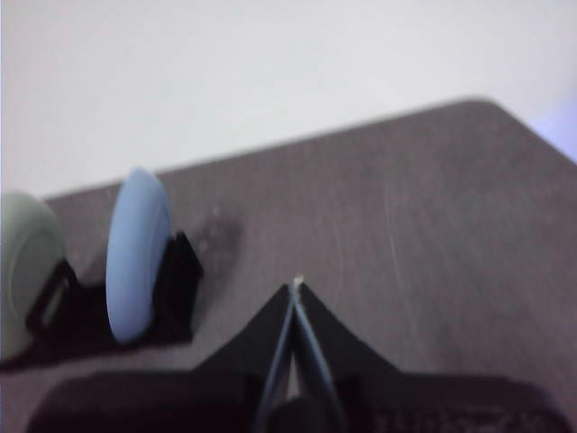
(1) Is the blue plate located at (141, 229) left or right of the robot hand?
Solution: left
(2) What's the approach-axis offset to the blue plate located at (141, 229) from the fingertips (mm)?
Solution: roughly 239 mm
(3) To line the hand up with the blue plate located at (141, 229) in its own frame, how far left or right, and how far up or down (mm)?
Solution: left 145 mm and down 80 mm
